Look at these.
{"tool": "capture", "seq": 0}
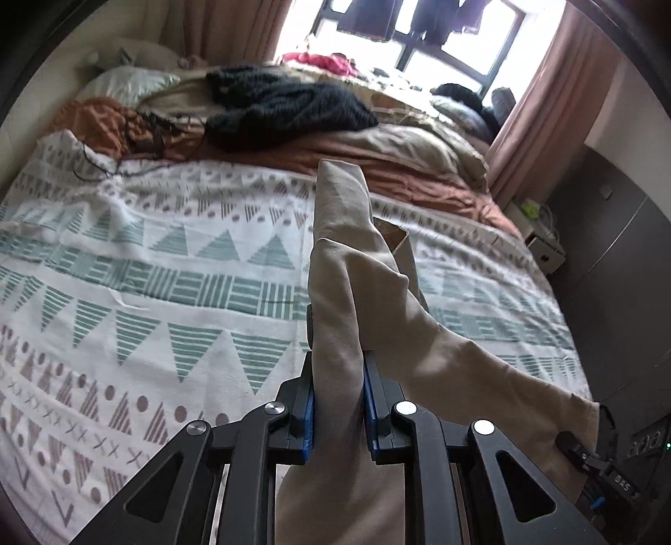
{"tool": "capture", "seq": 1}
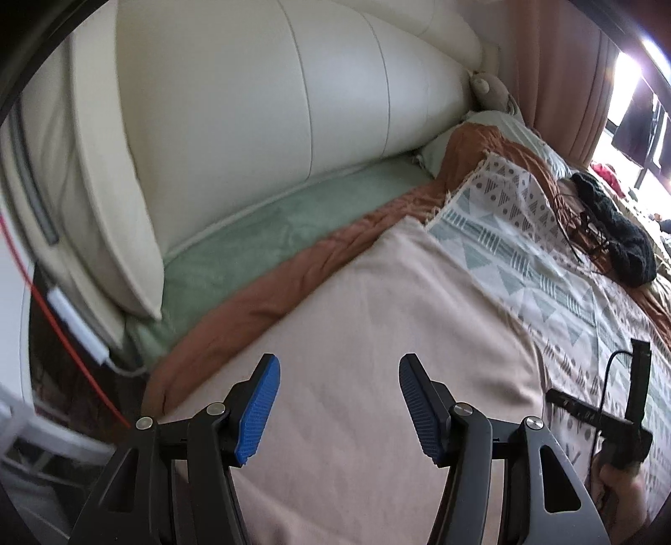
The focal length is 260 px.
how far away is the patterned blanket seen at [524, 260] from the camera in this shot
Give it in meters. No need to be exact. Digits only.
0.37

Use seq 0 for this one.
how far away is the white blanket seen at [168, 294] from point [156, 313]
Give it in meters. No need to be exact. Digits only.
0.03

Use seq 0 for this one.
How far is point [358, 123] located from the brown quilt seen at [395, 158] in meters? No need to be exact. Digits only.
0.16

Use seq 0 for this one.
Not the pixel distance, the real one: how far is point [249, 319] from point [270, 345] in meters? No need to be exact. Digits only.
0.04

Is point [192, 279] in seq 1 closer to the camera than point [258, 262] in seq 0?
Yep

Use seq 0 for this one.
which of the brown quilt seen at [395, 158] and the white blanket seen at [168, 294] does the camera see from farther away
brown quilt

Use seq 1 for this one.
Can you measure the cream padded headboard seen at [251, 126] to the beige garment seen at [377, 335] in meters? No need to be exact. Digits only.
0.28

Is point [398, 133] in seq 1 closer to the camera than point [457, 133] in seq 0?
Yep

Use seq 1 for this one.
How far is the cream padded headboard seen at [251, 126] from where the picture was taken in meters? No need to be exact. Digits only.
0.25

